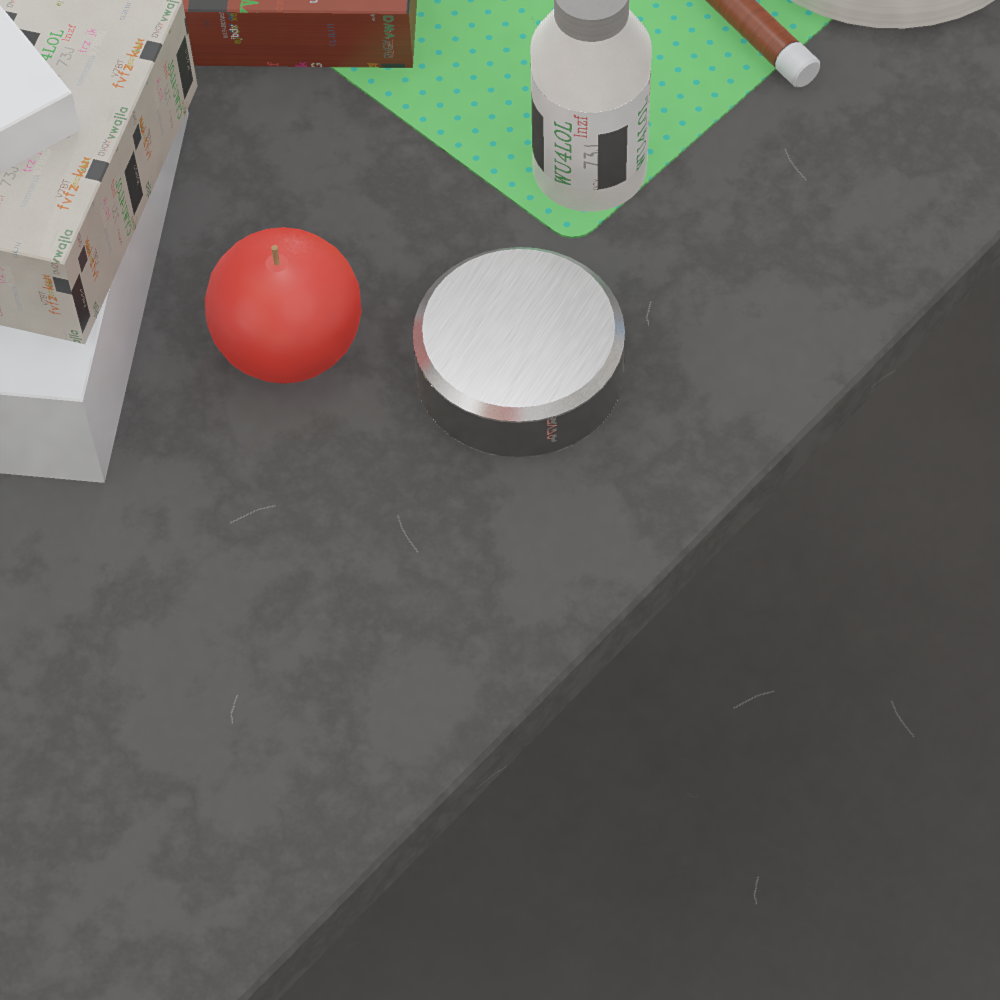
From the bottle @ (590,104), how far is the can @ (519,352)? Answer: Approx. 0.106 metres.
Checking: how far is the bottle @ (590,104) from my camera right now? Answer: Approx. 1.115 metres.
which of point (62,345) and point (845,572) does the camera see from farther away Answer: Point (845,572).
